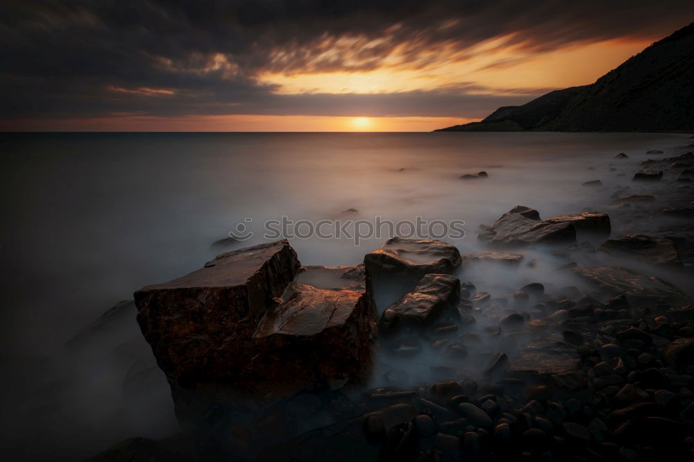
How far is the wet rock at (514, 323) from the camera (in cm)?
345.7
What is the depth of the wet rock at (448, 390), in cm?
261.1
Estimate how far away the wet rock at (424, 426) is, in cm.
232.4
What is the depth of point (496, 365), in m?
2.814
